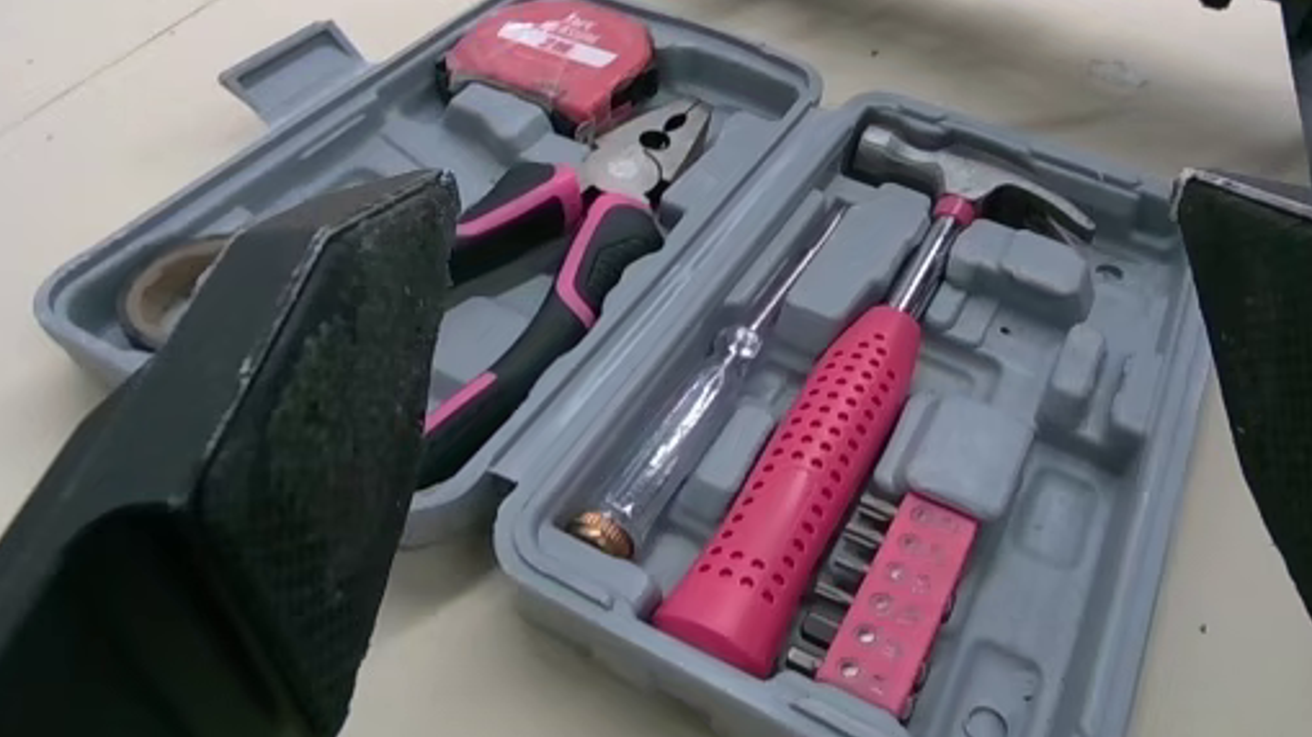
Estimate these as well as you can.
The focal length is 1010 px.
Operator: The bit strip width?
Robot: 0.016 m
